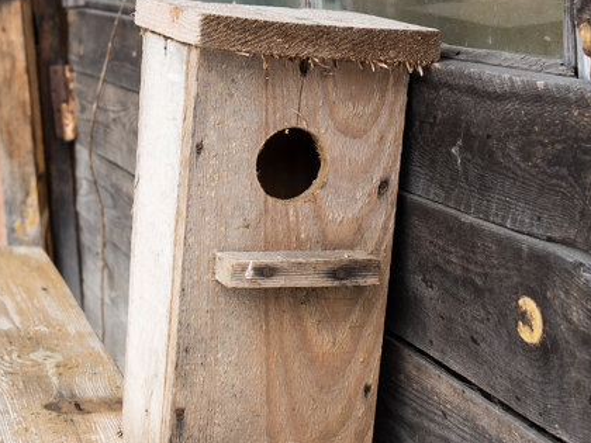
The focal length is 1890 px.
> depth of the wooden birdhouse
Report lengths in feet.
The camera is separated from the wooden birdhouse by 4.1 feet.
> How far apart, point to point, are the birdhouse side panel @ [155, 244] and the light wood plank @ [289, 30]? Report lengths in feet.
As the crow flies, the birdhouse side panel @ [155, 244] to the light wood plank @ [289, 30] is 0.6 feet.
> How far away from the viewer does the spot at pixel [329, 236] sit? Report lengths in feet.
From where the picture was taken, the spot at pixel [329, 236] is about 4.1 feet away.
